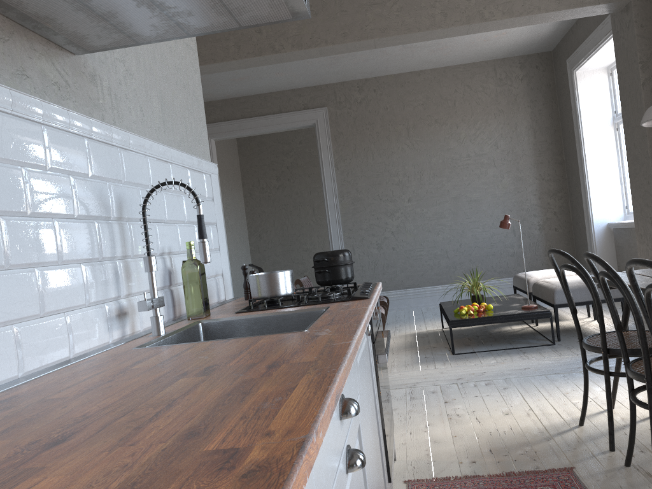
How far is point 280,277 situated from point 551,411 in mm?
1858

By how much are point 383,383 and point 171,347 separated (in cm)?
102

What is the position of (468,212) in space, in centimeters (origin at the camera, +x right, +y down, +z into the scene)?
(164, -44, 783)

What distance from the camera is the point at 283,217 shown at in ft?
34.3

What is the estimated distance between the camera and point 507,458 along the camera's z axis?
2.57m

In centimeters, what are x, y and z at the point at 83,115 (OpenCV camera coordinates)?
(-76, -37, 160)

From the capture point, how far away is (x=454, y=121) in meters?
7.82

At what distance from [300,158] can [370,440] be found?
9.12 m

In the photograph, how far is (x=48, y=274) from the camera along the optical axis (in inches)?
53.8

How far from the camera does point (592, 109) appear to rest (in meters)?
6.82

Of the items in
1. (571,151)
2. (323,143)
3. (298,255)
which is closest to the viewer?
(571,151)

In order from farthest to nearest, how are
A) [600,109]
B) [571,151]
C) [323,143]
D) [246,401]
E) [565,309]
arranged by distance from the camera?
[323,143] → [571,151] → [600,109] → [565,309] → [246,401]

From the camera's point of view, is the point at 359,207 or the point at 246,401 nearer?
the point at 246,401

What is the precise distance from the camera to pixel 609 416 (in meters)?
2.54

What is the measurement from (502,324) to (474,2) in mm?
3149

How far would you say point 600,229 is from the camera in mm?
6835

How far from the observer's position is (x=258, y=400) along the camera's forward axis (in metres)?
0.83

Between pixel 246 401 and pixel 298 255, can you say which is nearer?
pixel 246 401

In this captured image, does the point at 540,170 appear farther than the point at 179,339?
Yes

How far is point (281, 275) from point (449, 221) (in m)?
5.96

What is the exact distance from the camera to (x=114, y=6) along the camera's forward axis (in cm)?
139

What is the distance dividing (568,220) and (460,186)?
5.04 feet

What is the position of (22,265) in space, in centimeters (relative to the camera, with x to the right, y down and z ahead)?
(-74, 5, 128)
